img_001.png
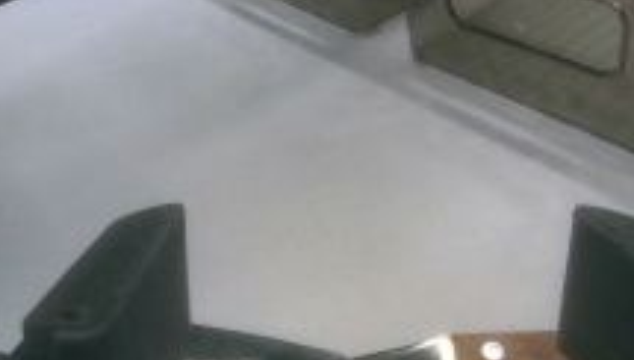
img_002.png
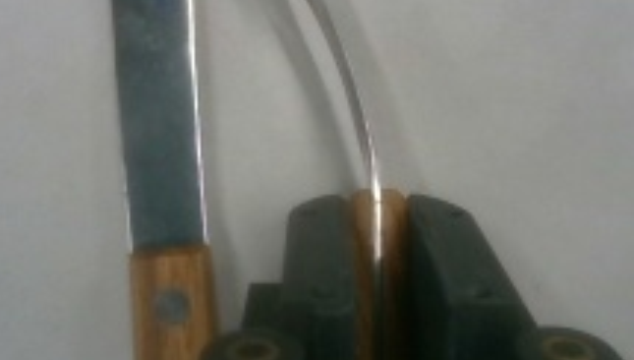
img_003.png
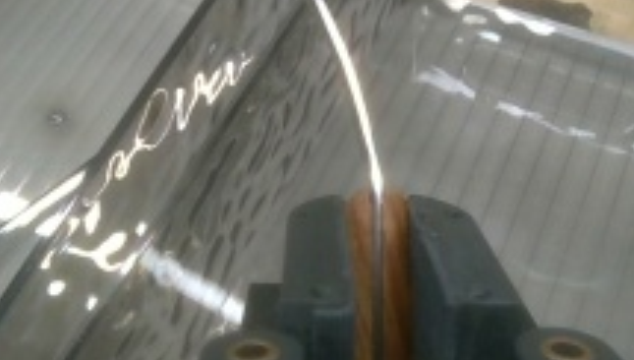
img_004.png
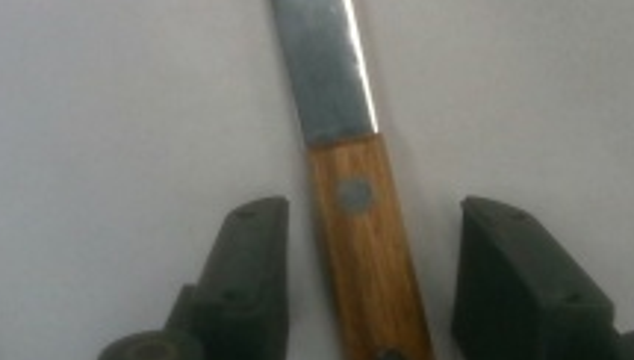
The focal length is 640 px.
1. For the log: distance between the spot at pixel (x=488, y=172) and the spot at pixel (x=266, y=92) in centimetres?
4.2 cm
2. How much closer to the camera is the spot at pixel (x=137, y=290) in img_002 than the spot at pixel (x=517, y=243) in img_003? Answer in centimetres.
12.5 cm
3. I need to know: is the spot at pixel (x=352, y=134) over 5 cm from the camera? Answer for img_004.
Yes
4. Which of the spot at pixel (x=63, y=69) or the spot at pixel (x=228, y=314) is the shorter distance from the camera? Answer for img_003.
The spot at pixel (x=228, y=314)
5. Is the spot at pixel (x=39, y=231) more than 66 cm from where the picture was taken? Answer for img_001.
No
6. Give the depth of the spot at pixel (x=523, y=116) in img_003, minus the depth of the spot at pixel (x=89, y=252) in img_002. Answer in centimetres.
14.2 cm
